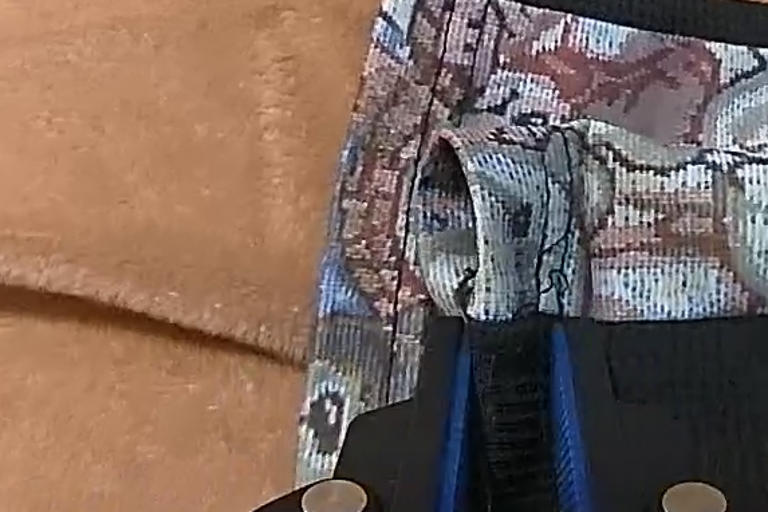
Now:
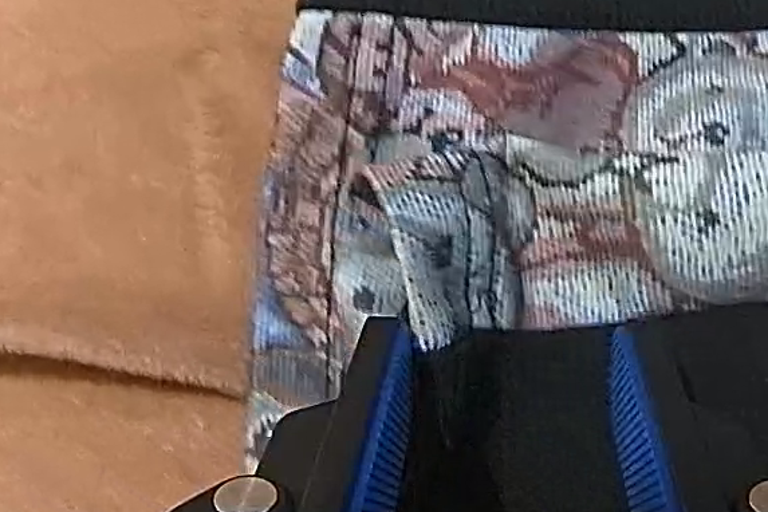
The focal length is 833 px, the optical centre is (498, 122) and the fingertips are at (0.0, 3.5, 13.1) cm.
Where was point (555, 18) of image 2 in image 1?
[645, 17]
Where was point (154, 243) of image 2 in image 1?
[215, 196]
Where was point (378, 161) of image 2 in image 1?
[461, 128]
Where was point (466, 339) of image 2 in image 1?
[530, 320]
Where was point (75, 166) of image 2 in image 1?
[134, 109]
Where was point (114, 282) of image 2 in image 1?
[168, 231]
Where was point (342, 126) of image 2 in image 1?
[428, 97]
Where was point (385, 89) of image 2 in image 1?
[473, 65]
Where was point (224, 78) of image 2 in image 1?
[299, 37]
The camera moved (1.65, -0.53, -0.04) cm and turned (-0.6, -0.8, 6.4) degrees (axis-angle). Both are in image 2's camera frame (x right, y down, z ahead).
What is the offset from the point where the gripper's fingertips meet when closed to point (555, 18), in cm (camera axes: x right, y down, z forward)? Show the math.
In image 1: (645, 17)
Lens distortion: small
With the camera's turn undone = (645, 17) rotated by (0.6, 0.8, -6.4) degrees = (644, -9)
Shift in x = 644 - 555 = 89 px
Pixels from centre = 644 - 498 = 146 px
Depth = (focal length * move right - pixels from centre * move ahead) / shift = (833 * 1.65 - 146 * (-0.04)) / 89 = (1374.45 - (-5.84)) / 89 = 1380.29 / 89 = 15.5 cm
Right of the camera = (x - centre x) * depth / focal length = (555 - 498) * 15.5 / 833 = 1.1 cm
Down from the camera = (y - centre y) * depth / focal length = (18 - 122) * 15.5 / 833 = -1.9 cm
Offset = (right, down, depth) - fingertips = (1.1, -1.9, 15.5) - (0.0, 3.5, 13.1) = (1.1, -5.4, 2.4) cm
Between the fingers? no
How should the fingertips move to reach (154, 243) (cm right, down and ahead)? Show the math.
In image 1: (215, 196)
Lens distortion: too large to triangulate
Depth by eye: about 14.3 cm
Right of the camera: about -6.3 cm
Down from the camera: about 2.2 cm
Offset = (right, down, depth) - fingertips = (-6.3, 2.2, 14.3) - (0.0, 3.5, 13.1) = (-6.3, -1.3, 1.2) cm
Between the fingers? no
